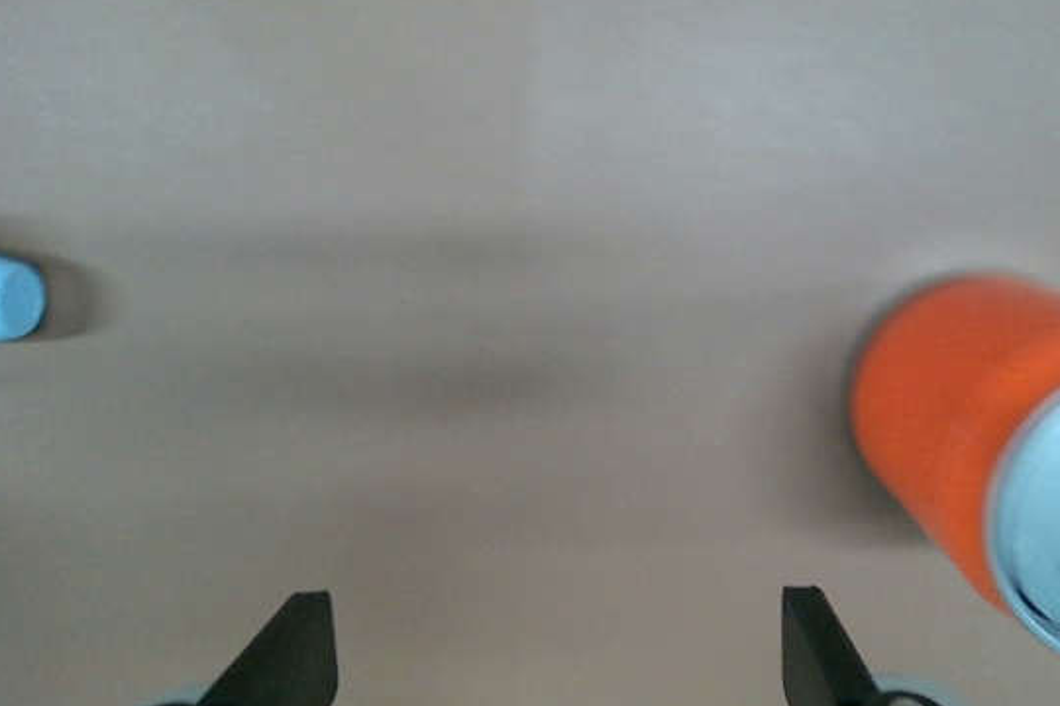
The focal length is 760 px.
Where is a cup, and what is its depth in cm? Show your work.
Location: (6, 297)
Edges: (12, 257), (12, 340)
Apparent size = 340 - 257 = 83 px
Actual size ≈ 5.8 cm
Depth = focal length * actual size / apparent size = 760 * 5.8 / 83 = 53.1 cm
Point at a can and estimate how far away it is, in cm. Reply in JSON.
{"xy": [1027, 459], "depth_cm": 36.8}
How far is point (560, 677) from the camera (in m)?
0.64
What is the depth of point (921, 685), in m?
0.63
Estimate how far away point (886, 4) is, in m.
0.51
